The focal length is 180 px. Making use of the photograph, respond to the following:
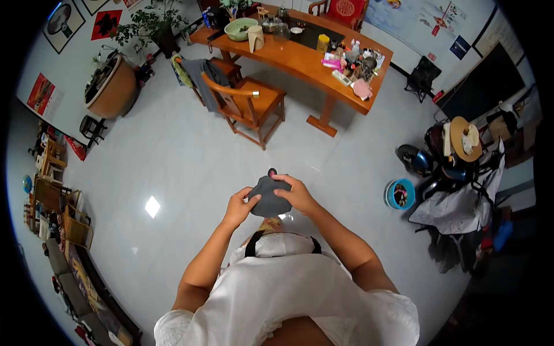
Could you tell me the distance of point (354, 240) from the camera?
394mm

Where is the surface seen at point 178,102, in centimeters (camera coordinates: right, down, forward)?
(-115.2, -71.0, 174.6)

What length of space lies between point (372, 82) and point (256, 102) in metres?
0.781

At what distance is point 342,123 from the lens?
1506 mm

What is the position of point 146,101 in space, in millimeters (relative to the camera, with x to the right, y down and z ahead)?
(-1721, -813, 1761)

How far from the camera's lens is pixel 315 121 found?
157.9 centimetres

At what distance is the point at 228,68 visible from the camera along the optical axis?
1337 mm

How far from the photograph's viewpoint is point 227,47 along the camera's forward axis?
1.090m

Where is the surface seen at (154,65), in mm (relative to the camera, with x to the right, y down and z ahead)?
(-1939, -1547, 1965)

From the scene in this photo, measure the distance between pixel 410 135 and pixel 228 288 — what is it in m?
2.187

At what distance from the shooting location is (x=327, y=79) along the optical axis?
896mm

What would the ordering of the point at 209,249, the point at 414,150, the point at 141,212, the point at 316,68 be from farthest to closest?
1. the point at 141,212
2. the point at 414,150
3. the point at 316,68
4. the point at 209,249

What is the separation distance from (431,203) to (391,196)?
367 millimetres

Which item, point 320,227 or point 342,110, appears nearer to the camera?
point 320,227

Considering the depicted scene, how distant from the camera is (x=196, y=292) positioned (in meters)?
0.280

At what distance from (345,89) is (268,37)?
0.705 m

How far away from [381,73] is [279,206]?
104.6 centimetres

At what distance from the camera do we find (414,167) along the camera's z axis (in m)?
1.246

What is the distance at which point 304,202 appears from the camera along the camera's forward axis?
0.444 metres

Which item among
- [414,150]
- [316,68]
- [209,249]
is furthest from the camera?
[414,150]

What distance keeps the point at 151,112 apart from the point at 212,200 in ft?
4.588

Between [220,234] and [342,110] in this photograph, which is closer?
[220,234]
